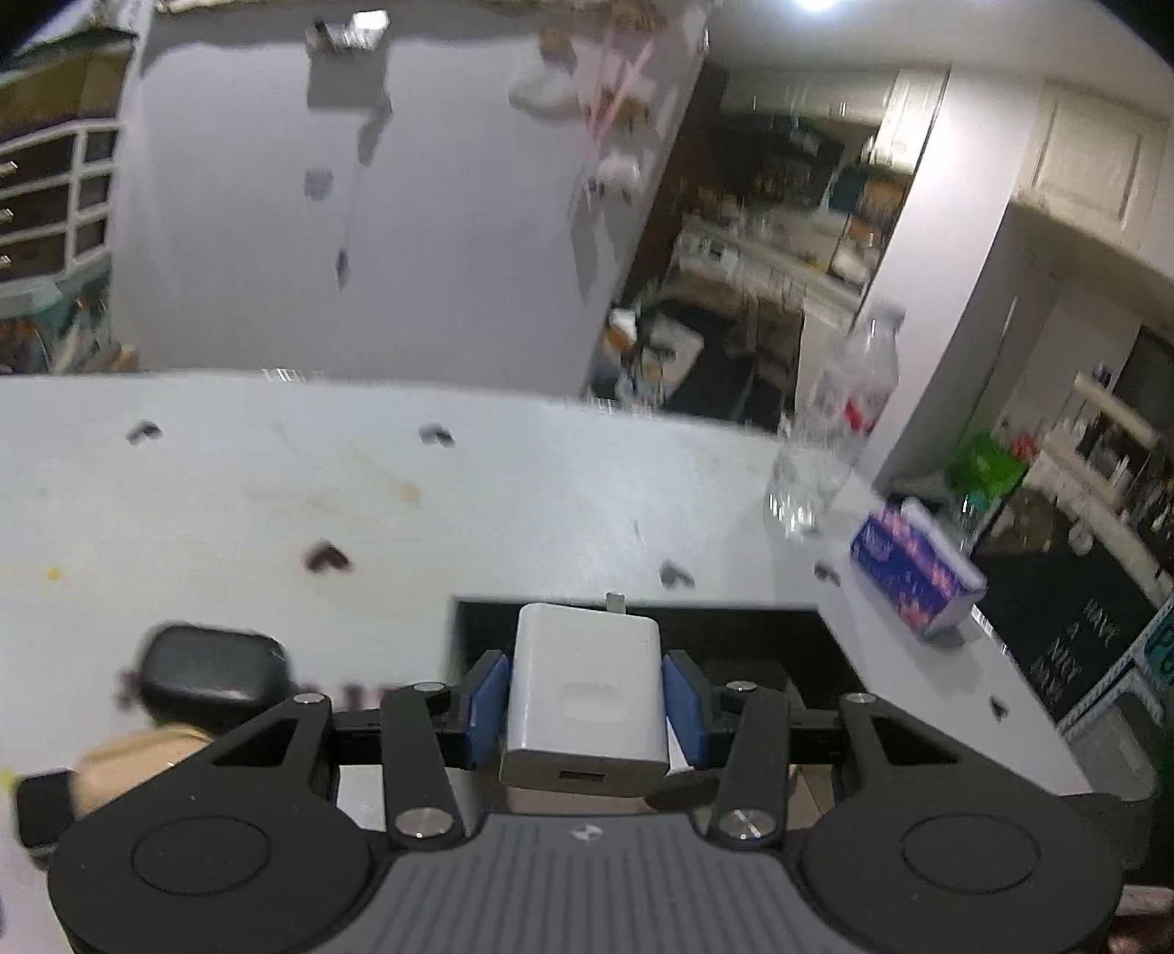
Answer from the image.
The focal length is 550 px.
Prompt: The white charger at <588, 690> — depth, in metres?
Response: It's roughly 0.13 metres from the lens.

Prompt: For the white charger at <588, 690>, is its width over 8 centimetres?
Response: No.

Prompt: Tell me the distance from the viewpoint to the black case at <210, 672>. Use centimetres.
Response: The camera is 19 centimetres from the black case at <210, 672>.

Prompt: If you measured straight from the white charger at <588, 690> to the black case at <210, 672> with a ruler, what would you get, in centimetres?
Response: It comes to 17 centimetres.

